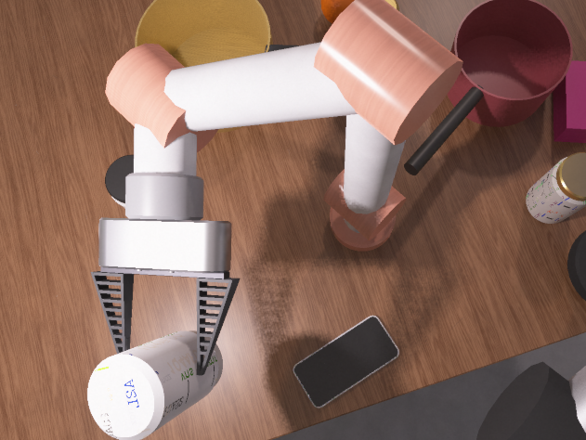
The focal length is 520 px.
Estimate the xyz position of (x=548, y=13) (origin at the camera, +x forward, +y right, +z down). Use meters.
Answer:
(0.768, 0.380, -0.307)

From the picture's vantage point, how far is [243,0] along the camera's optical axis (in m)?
0.82

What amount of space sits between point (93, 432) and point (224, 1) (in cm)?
68.4

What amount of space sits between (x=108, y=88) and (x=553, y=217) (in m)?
0.61

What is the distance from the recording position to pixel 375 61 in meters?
0.36

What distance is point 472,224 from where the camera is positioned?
0.79 metres

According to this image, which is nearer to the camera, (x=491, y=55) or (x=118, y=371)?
(x=118, y=371)

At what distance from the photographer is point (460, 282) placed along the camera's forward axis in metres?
0.77

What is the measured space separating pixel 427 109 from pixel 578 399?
0.27 metres

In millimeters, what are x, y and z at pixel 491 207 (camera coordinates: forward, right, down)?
(793, 308, -19)

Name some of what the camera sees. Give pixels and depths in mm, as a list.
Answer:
- pot (503, 65): 846 mm
- jar (149, 385): 444 mm

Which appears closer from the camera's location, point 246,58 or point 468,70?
point 246,58

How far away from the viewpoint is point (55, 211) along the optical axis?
0.86 metres

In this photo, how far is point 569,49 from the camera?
747 mm

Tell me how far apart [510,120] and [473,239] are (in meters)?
0.20

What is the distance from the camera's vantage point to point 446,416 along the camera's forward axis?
4.230 feet

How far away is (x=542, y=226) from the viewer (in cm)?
77.8
